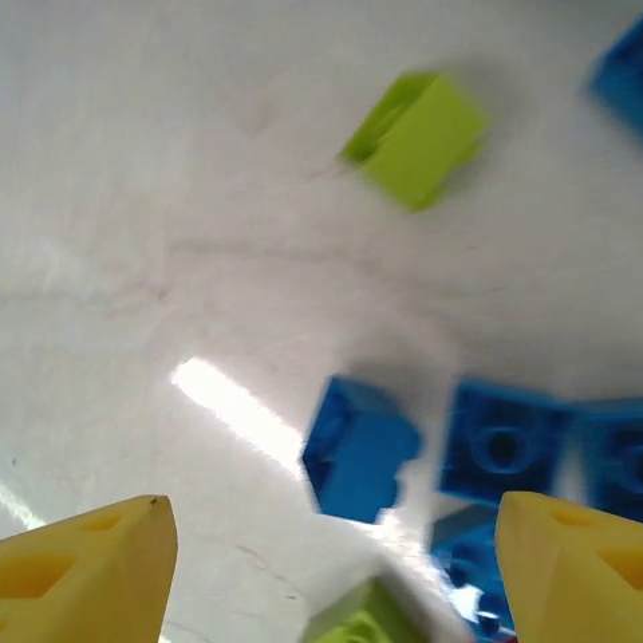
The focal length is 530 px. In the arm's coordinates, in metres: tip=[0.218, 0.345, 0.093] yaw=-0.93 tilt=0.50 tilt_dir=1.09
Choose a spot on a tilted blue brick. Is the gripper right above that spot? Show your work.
Tilted blue brick: at (359, 449)
Where the gripper would land: (377, 450)
Offset right in the picture: about -0.004 m
Offset up in the picture: about 0.001 m
Picture right, in the arm's axes = (cos(yaw), sin(yaw)) = (cos(-0.93), sin(-0.93)) = (0.598, -0.802)
Picture up, in the arm's axes = (-sin(yaw), cos(yaw)) = (0.802, 0.598)
Move = offset right * picture right + offset up * picture up = -0.004 * (0.598, -0.802) + 0.001 * (0.802, 0.598) = (-0.002, 0.004) m
Goal = tip + move = (0.218, 0.345) + (-0.002, 0.004) = (0.216, 0.349) m
Distance to move = sqrt((-0.002)^2 + 0.004^2) = 0.004 m
Lined up (within 0.02 m)? 0.004 < 0.02, so yes
